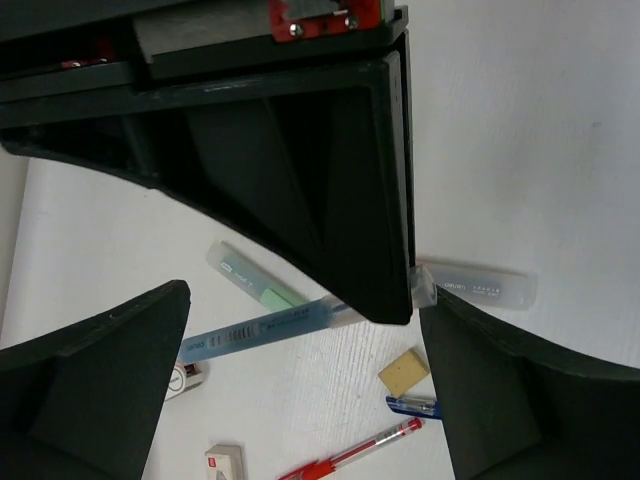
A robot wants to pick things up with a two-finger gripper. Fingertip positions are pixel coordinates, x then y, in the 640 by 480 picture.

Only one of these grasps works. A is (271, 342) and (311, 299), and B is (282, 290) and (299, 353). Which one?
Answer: B

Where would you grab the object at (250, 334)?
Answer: [[272, 288], [292, 360]]

